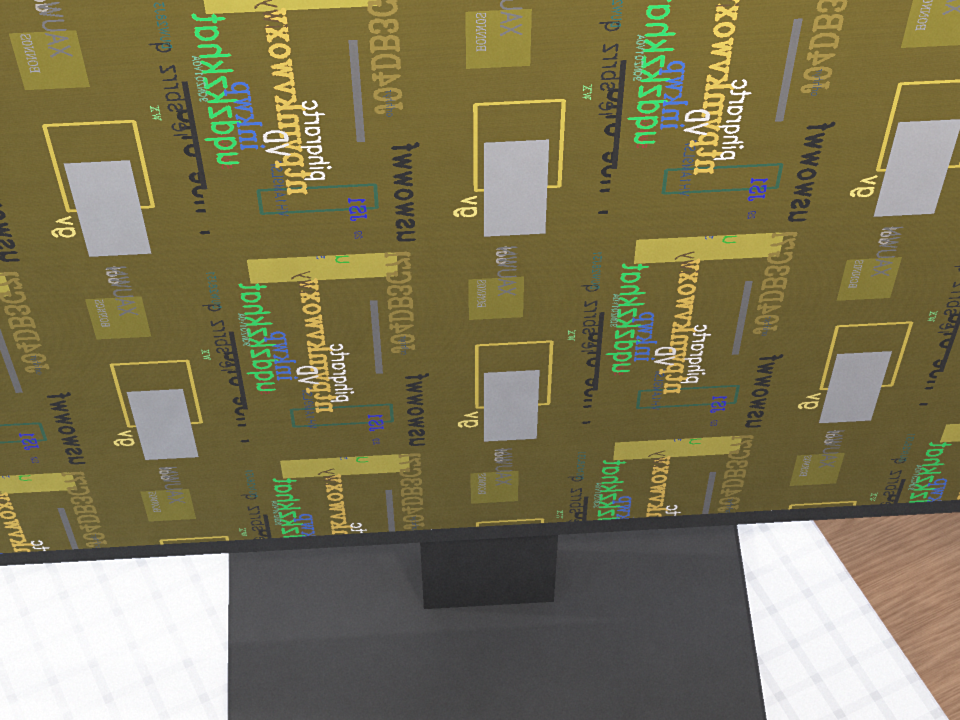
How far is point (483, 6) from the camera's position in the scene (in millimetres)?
526

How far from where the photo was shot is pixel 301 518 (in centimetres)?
74.7

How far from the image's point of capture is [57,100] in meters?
0.546

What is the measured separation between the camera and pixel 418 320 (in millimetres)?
644

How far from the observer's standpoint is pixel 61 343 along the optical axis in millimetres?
642

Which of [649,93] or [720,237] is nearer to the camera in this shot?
[649,93]

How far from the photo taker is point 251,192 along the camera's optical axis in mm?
584

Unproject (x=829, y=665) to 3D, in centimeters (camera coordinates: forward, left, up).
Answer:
(83.4, -14.7, -12.8)

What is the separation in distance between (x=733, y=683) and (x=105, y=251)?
34.9 cm

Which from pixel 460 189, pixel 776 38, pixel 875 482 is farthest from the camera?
pixel 875 482

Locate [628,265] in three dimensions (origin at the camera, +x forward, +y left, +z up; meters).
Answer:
(0.626, -0.047, 0.030)

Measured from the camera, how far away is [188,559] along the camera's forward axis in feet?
2.829

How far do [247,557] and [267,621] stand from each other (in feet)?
0.105

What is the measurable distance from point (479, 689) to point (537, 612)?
0.140 feet

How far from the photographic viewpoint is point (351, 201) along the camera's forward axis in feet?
1.938

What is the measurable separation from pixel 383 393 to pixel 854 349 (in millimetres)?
161

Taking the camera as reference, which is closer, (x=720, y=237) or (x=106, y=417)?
(x=720, y=237)

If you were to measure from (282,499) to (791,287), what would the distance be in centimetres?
21.0

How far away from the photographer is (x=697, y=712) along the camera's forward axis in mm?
812

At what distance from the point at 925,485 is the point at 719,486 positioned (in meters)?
0.080

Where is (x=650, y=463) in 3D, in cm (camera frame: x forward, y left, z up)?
(72.9, -6.3, -3.8)

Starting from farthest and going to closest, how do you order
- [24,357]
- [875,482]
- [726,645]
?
[726,645], [875,482], [24,357]

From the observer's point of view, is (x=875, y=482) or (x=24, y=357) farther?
(x=875, y=482)
